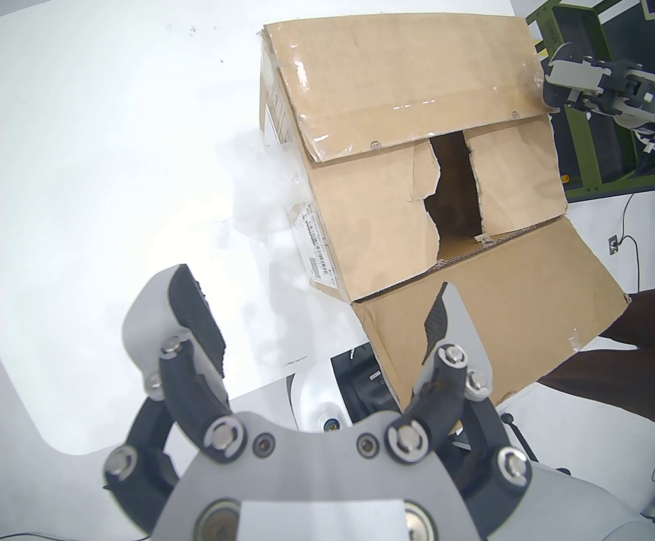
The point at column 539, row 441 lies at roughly 1.411 m from the camera.
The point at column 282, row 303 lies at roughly 0.365 m from the camera.
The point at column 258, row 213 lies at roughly 0.345 m from the camera.
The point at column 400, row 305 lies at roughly 0.222 m from the camera.
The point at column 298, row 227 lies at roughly 0.311 m from the camera.
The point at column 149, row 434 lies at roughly 0.067 m from the camera.
